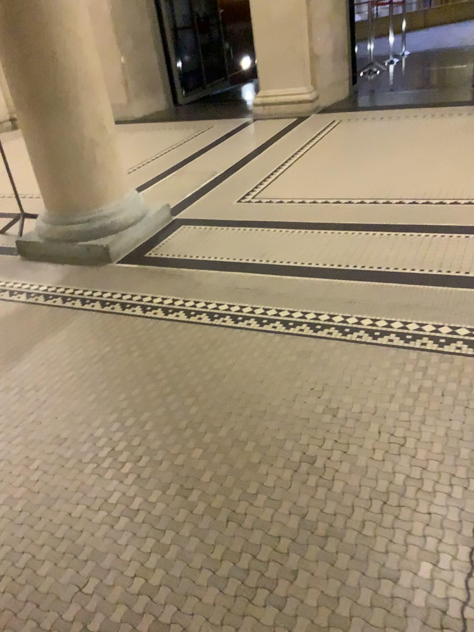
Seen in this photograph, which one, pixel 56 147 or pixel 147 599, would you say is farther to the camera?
pixel 56 147

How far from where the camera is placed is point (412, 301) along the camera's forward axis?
8.28ft

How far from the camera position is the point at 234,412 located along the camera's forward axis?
203 cm

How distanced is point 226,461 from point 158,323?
100 cm

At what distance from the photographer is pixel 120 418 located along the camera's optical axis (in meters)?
2.08

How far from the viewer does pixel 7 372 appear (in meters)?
2.47

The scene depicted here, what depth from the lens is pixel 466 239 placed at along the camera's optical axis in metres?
2.99

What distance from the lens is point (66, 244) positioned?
138 inches

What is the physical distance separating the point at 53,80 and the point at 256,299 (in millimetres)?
1648

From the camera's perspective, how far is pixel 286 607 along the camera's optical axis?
1.38 metres

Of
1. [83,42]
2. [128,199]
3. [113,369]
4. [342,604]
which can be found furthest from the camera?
[128,199]

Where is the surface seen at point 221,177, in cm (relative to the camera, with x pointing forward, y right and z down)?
(449, -13, -108)

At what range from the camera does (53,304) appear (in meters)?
2.98

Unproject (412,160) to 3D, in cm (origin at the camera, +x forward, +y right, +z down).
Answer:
(426, 130, -115)

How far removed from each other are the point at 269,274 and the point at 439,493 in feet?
5.17

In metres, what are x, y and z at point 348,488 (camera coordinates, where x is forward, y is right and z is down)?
(1.66, 0.32, 0.49)

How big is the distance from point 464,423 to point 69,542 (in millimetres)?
1235

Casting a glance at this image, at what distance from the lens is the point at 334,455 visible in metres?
1.78

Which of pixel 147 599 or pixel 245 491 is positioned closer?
pixel 147 599

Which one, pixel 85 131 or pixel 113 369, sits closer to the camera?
pixel 113 369

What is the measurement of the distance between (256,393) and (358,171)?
2.61 metres

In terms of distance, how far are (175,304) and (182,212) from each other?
1257 millimetres

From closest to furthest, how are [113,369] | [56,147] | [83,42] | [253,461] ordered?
[253,461] → [113,369] → [83,42] → [56,147]
